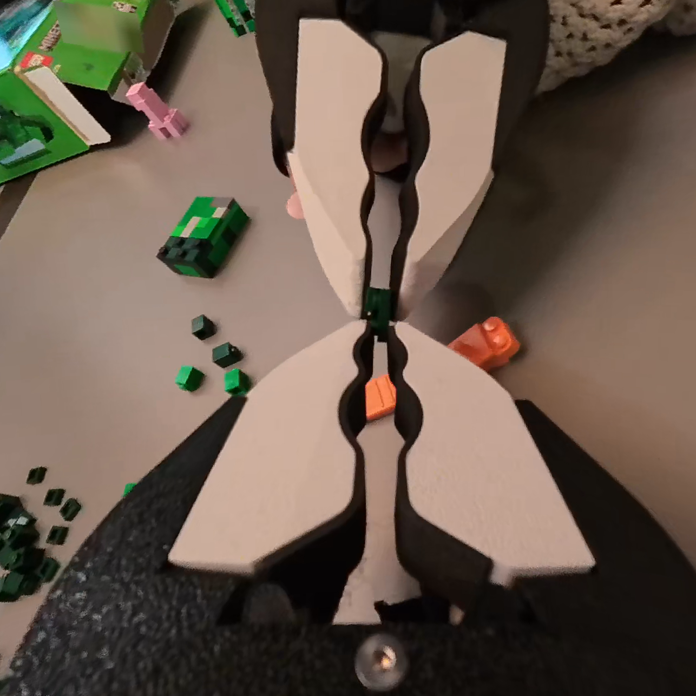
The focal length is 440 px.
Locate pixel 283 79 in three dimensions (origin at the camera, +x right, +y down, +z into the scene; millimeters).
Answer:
(-19, -82, 138)

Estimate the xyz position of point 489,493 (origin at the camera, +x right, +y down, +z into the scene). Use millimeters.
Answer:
(25, 25, 72)

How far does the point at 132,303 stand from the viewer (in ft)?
0.935

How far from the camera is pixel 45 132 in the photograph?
417mm

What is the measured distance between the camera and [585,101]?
0.702 ft

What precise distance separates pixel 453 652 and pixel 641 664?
0.024 metres

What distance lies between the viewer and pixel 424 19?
14.5 cm

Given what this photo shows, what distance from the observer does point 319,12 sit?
5.48 inches

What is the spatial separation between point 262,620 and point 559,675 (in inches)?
1.42

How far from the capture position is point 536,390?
15.5cm

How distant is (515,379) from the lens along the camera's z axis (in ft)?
0.527

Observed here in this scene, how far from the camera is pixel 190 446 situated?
85 mm

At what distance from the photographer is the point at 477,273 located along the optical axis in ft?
0.625

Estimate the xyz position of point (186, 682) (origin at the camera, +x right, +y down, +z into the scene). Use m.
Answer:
(-0.017, 0.037, 0.048)
